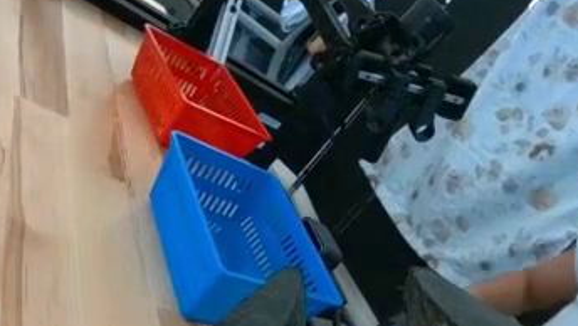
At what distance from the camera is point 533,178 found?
173.2 cm

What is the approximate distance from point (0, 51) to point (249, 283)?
308mm

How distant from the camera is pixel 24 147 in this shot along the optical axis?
1.298ft

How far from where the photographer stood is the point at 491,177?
1818mm

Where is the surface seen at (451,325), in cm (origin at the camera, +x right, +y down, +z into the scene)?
(2.3, 2.3, 7.6)

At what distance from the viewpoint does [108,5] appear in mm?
736

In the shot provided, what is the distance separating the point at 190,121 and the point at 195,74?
154 millimetres

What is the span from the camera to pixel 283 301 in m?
0.085

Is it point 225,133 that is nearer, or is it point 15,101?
point 15,101

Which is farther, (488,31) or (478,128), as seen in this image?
(488,31)

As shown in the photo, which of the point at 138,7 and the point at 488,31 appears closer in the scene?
the point at 138,7

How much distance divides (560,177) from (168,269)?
5.199 feet

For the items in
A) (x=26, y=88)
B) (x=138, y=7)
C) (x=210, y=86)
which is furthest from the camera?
(x=138, y=7)

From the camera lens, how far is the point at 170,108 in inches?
20.83

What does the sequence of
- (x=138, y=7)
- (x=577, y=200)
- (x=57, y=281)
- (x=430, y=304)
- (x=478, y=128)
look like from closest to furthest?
(x=430, y=304)
(x=57, y=281)
(x=138, y=7)
(x=577, y=200)
(x=478, y=128)

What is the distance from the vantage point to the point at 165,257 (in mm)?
398

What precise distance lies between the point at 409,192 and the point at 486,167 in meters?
0.462

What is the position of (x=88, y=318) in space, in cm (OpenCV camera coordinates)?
(-11.4, 8.9, 30.8)

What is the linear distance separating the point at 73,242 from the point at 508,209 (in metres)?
1.672

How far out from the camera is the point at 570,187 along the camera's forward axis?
164.9 centimetres

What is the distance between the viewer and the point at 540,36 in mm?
1789

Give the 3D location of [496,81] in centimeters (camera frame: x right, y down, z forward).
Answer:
(71.8, -28.0, 186.9)

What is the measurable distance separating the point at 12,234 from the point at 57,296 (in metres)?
0.049
